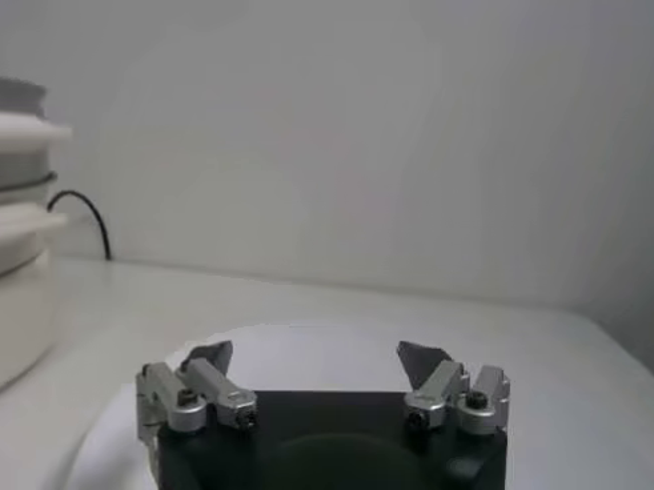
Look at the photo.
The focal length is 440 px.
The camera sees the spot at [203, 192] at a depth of 0.57 meters.
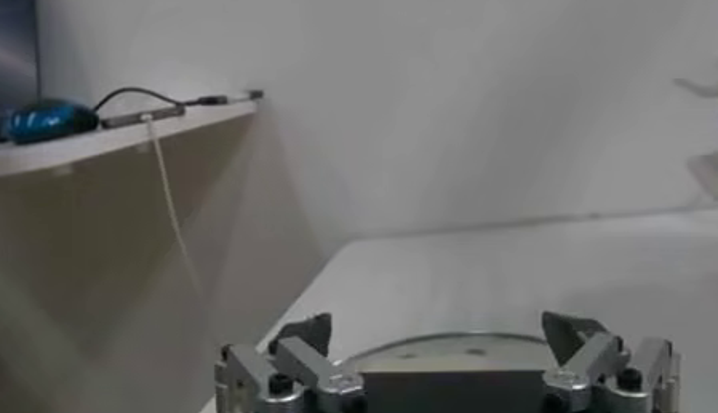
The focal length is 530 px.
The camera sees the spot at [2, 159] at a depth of 0.42 meters.
